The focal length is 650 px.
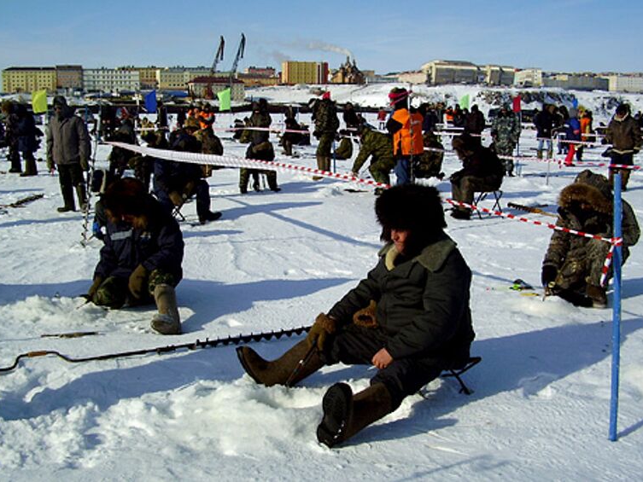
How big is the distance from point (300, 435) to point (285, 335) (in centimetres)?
159

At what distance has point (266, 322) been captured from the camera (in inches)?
194

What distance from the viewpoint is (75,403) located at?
3246mm

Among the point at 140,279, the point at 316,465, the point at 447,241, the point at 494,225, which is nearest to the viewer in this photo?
the point at 316,465

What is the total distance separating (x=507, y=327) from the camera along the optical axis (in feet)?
15.8

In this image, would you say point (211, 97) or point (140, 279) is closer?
point (140, 279)

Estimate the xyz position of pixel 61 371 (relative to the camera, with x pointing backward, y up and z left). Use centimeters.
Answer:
(-367, -73, 146)

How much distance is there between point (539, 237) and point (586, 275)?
127 inches

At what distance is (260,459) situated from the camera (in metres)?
2.76

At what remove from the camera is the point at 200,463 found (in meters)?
2.72

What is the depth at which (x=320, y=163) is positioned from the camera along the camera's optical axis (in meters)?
14.2

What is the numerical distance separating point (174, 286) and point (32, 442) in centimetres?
220

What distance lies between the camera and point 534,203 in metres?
11.3

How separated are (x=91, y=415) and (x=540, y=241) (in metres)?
6.55

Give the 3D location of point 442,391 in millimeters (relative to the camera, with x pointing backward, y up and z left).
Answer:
(-3557, -821, -659)

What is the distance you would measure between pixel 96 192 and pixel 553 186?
9.02 m

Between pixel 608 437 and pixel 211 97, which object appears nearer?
pixel 608 437

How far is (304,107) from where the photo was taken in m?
49.3

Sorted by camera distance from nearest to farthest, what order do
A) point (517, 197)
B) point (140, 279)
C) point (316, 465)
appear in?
point (316, 465) < point (140, 279) < point (517, 197)

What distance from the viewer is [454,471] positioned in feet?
8.95

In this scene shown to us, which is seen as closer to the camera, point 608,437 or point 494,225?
point 608,437

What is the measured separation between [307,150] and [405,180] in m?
10.6

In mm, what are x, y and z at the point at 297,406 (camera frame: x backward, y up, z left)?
(-3347, -848, 122)
